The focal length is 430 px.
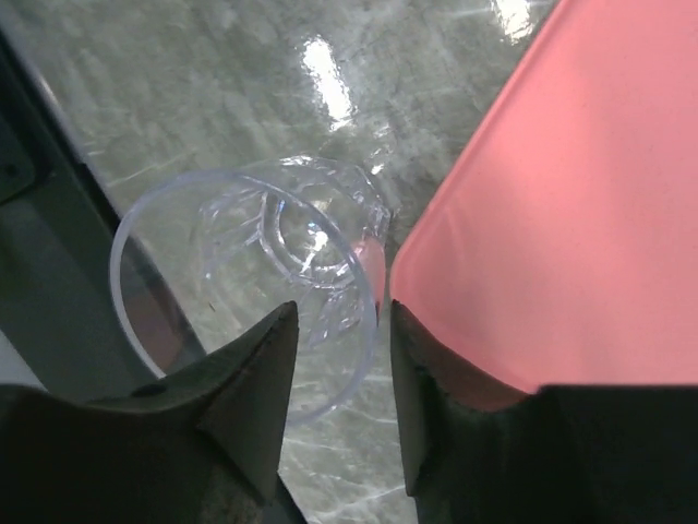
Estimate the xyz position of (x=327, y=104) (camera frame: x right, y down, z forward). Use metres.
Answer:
(-0.013, -0.067, 0.185)

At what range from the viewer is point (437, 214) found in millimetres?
188

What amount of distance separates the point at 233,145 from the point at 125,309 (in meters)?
0.119

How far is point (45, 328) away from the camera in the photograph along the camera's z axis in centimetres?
27.2

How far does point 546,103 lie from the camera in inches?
6.44

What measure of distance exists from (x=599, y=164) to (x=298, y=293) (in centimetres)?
14.7

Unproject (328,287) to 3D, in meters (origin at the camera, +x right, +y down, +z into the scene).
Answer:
(-0.014, 0.014, 0.215)

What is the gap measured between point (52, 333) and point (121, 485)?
0.283 m

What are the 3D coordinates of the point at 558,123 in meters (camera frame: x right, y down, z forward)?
(0.078, -0.053, 0.165)

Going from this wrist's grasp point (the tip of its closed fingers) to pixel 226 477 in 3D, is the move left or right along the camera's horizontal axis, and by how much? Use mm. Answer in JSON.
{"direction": "left", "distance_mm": 17}

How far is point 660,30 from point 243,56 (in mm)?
159

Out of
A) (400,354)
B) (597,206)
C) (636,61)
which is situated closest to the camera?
(400,354)

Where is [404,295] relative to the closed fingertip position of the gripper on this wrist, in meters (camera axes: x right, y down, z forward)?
(0.027, -0.002, 0.055)

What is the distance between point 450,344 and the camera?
0.210 metres

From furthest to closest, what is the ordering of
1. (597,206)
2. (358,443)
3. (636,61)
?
(358,443), (597,206), (636,61)

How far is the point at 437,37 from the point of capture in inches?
6.54

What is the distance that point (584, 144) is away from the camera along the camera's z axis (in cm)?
16.6

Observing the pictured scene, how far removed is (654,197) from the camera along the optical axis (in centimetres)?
16.7

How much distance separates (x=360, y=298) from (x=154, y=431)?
6.51 inches

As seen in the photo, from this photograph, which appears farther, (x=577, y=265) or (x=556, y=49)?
(x=577, y=265)

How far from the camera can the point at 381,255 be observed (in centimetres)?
20.3

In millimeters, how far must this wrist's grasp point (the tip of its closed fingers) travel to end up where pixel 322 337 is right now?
84

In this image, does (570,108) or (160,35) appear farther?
(160,35)

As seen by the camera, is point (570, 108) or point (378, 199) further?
point (378, 199)

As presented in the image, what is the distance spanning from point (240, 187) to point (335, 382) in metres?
0.118

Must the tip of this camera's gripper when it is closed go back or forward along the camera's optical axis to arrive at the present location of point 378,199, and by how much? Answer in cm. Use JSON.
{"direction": "forward", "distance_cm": 4.6}

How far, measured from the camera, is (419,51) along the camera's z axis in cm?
16.9
